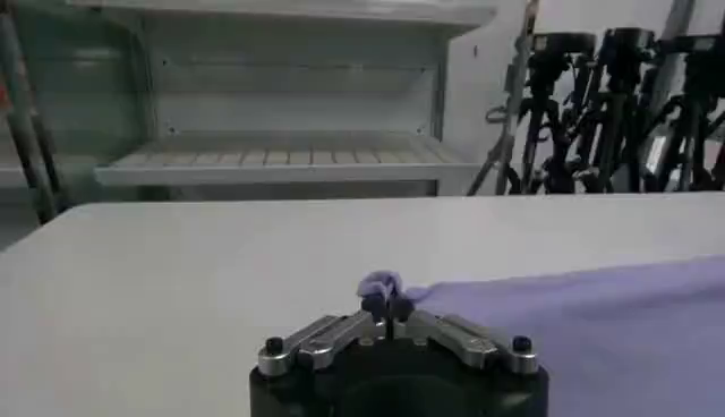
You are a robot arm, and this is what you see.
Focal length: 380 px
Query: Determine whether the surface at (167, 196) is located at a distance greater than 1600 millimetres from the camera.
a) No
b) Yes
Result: a) No
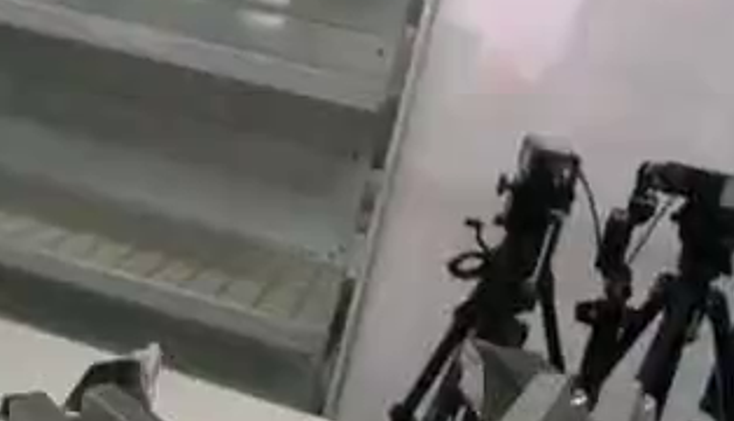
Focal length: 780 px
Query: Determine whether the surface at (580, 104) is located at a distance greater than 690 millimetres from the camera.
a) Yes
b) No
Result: a) Yes
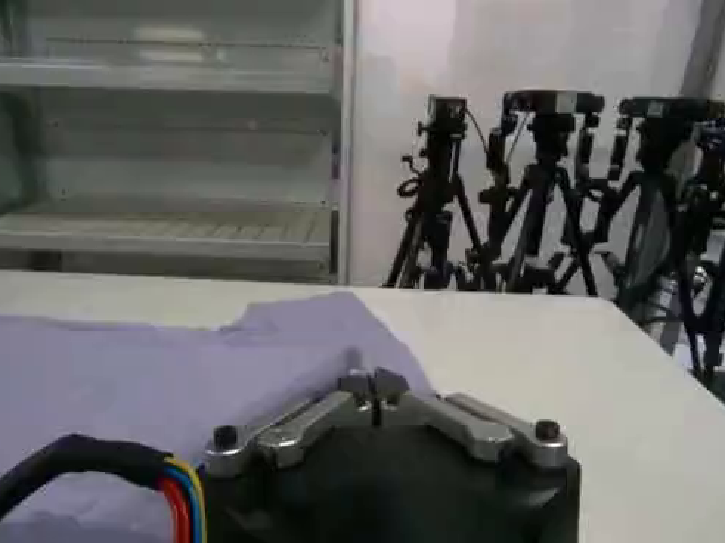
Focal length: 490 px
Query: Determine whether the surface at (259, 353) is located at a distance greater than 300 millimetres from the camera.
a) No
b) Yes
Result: b) Yes
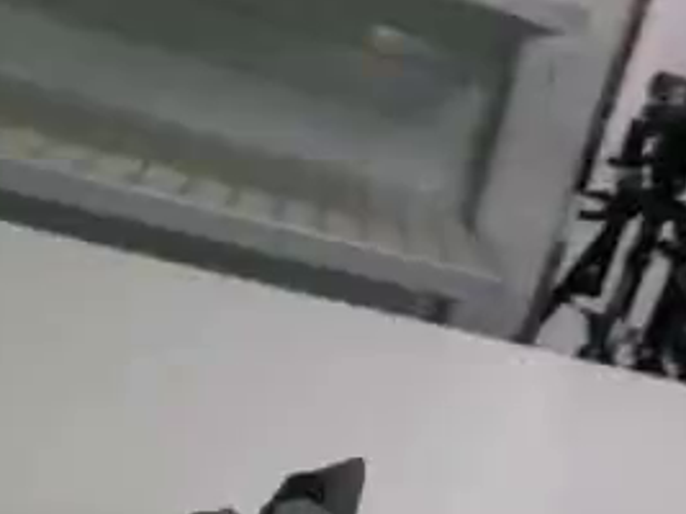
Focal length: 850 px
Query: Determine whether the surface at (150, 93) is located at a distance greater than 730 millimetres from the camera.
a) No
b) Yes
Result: b) Yes
